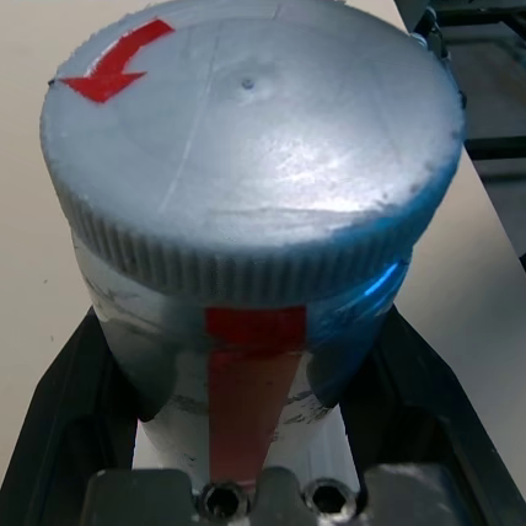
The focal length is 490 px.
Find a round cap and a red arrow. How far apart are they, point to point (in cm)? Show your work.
Round cap: at (252, 146), depth ≈ 6.0 cm
Red arrow: at (105, 80), depth ≈ 6.8 cm
Difference in the image plane ≈ 2.3 cm
Depth difference = 6.8 - 6.0 = 0.8 cm
Distance = √(difference in the image plane² + depth difference²) = √(2.3² + 0.8²) = 2.4 cm
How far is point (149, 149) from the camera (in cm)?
6.1
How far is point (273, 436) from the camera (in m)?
0.092
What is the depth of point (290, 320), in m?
0.062
